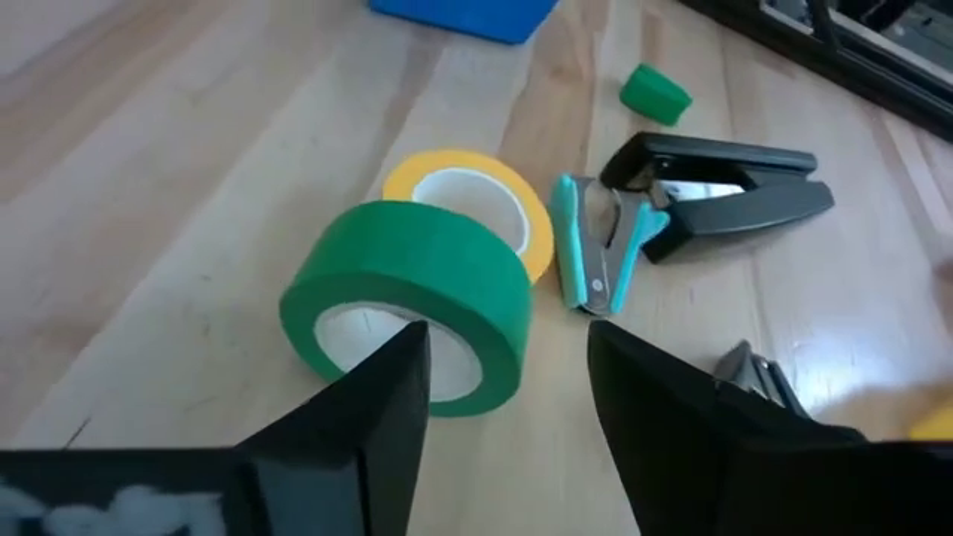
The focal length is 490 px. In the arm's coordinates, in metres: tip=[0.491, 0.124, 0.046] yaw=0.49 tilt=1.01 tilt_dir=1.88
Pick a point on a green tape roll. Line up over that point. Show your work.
Green tape roll: pixel (417, 298)
Going straight down, the gripper lands at: (502, 371)
Gap right in the image ≈ -0.024 m
Gap up in the image ≈ 0.007 m
Image right, in the arm's axes = (cos(yaw), sin(yaw)) = (cos(0.49), sin(0.49)) = (0.882, 0.471)
Image up, in the arm's axes = (-sin(yaw), cos(yaw)) = (-0.471, 0.882)
Move = gap right × image right + gap up × image up = -0.024 × (0.882, 0.471) + 0.007 × (-0.471, 0.882) = (-0.024, -0.005) m
Target = tip + move = (0.491, 0.124) + (-0.024, -0.005) = (0.467, 0.119) m
Length of the move = √((-0.024)² + (-0.005)²) = 0.025 m
Lined up already (within 0.02 m)? 0.025 ≥ 0.02, so no
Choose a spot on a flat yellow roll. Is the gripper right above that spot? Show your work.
Flat yellow roll: pixel (484, 201)
Going straight down, the gripper lands at: (502, 371)
Gap right in the image ≈ 0.003 m
Gap up in the image ≈ 0.078 m
Image right, in the arm's axes = (cos(yaw), sin(yaw)) = (cos(0.49), sin(0.49)) = (0.882, 0.471)
Image up, in the arm's axes = (-sin(yaw), cos(yaw)) = (-0.471, 0.882)
Move = gap right × image right + gap up × image up = 0.003 × (0.882, 0.471) + 0.078 × (-0.471, 0.882) = (-0.034, 0.070) m
Target = tip + move = (0.491, 0.124) + (-0.034, 0.070) = (0.457, 0.194) m
Length of the move = √((-0.034)² + 0.070²) = 0.078 m
Lined up (within 0.02 m)? 0.078 ≥ 0.02, so no
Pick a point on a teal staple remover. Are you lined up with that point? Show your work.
Teal staple remover: pixel (597, 261)
Going straight down, the gripper lands at: (502, 371)
Gap right in the image ≈ 0.050 m
Gap up in the image ≈ 0.063 m
Image right, in the arm's axes = (cos(yaw), sin(yaw)) = (cos(0.49), sin(0.49)) = (0.882, 0.471)
Image up, in the arm's axes = (-sin(yaw), cos(yaw)) = (-0.471, 0.882)
Move = gap right × image right + gap up × image up = 0.050 × (0.882, 0.471) + 0.063 × (-0.471, 0.882) = (0.014, 0.079) m
Target = tip + move = (0.491, 0.124) + (0.014, 0.079) = (0.505, 0.203) m
Length of the move = √(0.014² + 0.079²) = 0.080 m
Lined up (within 0.02 m)? 0.080 ≥ 0.02, so no
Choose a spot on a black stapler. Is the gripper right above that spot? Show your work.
Black stapler: pixel (730, 171)
Going straight down, the gripper lands at: (502, 371)
Gap right in the image ≈ 0.124 m
Gap up in the image ≈ 0.123 m
Image right, in the arm's axes = (cos(yaw), sin(yaw)) = (cos(0.49), sin(0.49)) = (0.882, 0.471)
Image up, in the arm's axes = (-sin(yaw), cos(yaw)) = (-0.471, 0.882)
Move = gap right × image right + gap up × image up = 0.124 × (0.882, 0.471) + 0.123 × (-0.471, 0.882) = (0.051, 0.167) m
Target = tip + move = (0.491, 0.124) + (0.051, 0.167) = (0.542, 0.291) m
Length of the move = √(0.051² + 0.167²) = 0.175 m
Lined up (within 0.02 m)? 0.175 ≥ 0.02, so no
